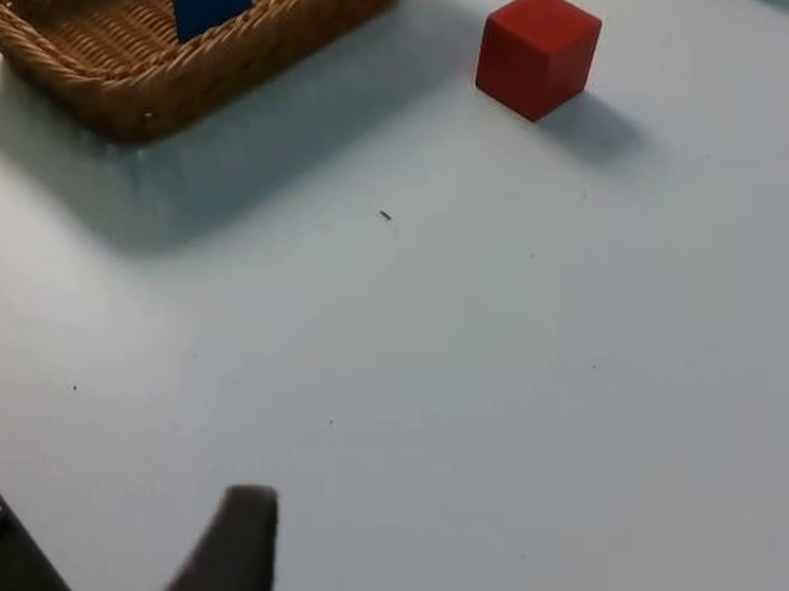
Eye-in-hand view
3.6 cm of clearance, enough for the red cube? no
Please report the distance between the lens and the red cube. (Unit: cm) roughly 57.6 cm
